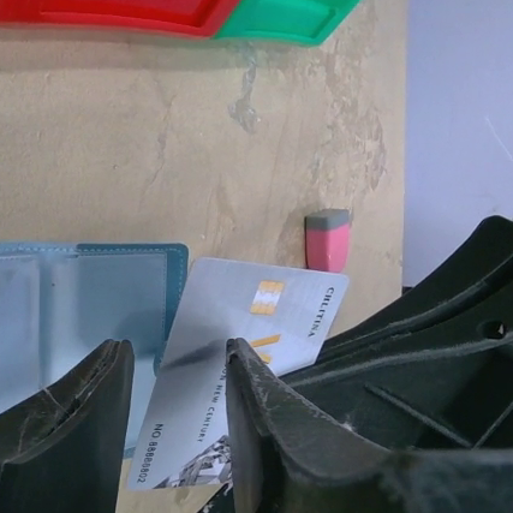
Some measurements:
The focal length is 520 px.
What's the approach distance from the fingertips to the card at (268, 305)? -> About 1.2 cm
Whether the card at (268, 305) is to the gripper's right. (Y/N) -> Y
